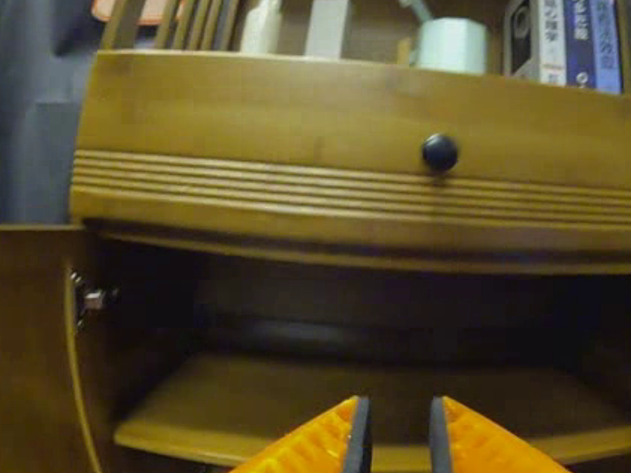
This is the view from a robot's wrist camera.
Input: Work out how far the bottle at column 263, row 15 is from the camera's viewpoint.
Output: approx. 49.6 cm
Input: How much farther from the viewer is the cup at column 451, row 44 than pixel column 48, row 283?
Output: approx. 18.6 cm
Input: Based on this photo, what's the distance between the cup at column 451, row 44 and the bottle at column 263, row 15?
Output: approx. 22.1 cm
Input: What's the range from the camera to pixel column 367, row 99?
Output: approx. 28.5 cm
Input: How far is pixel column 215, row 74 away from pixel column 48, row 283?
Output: approx. 18.0 cm
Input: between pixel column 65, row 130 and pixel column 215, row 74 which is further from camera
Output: pixel column 65, row 130
